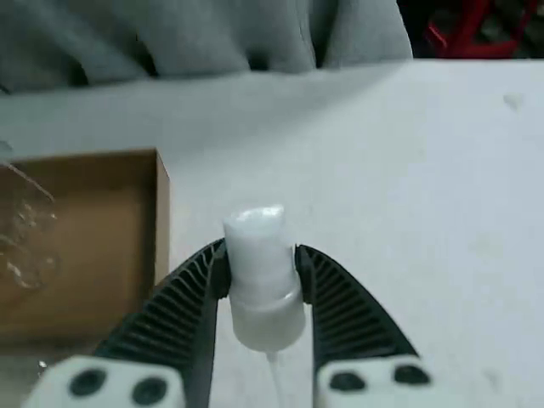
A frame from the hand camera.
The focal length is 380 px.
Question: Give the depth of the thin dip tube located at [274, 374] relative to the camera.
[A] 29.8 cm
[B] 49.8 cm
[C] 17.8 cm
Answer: [A] 29.8 cm

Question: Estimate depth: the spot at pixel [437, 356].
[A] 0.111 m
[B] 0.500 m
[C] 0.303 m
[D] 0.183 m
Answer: [C] 0.303 m

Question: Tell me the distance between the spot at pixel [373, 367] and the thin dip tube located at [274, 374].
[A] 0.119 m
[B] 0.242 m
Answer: [B] 0.242 m

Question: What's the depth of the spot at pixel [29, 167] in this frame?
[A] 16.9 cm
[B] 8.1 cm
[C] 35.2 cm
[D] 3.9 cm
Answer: [C] 35.2 cm

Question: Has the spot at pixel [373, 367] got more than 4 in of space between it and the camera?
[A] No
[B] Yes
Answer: [A] No

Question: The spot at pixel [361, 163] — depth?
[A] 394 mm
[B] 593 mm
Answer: [A] 394 mm

